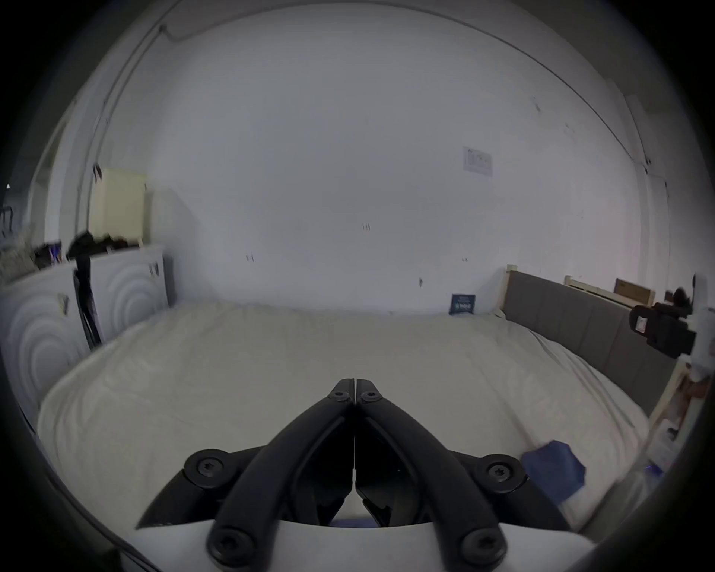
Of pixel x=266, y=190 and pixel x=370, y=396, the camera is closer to pixel x=370, y=396.
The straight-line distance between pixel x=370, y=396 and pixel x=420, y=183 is 1194 mm.
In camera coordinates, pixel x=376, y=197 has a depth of 1058 mm.
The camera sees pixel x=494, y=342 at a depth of 782 mm.
